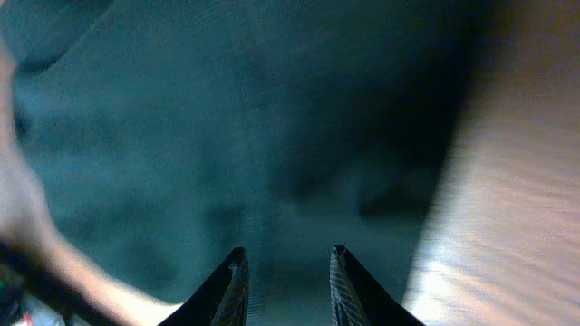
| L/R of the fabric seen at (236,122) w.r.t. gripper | Left |
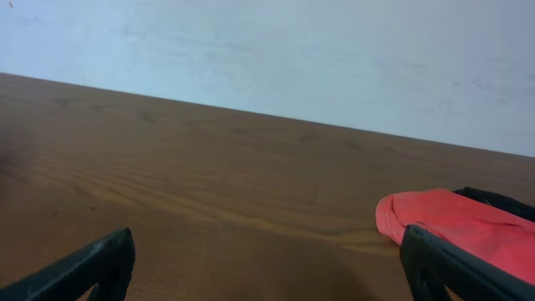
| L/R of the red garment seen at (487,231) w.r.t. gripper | Right |
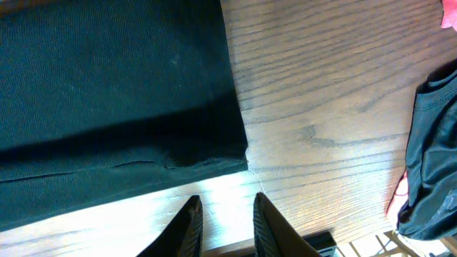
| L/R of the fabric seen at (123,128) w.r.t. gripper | Left |
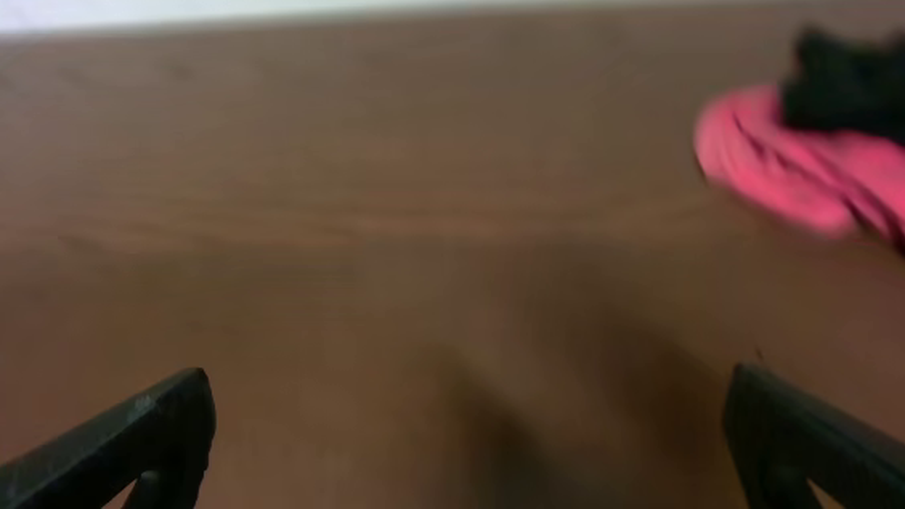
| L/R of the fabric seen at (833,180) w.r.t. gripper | Right |
